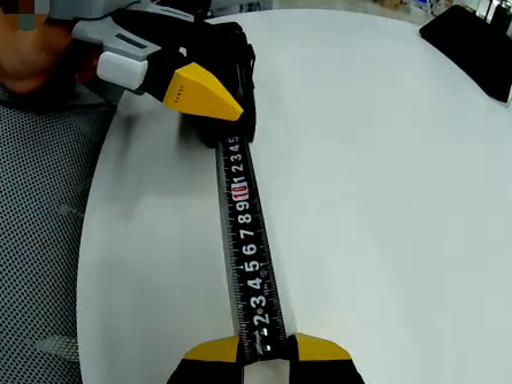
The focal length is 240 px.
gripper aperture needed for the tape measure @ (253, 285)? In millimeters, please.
Around 24 millimetres.
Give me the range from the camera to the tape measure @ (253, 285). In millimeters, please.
Around 116 millimetres.
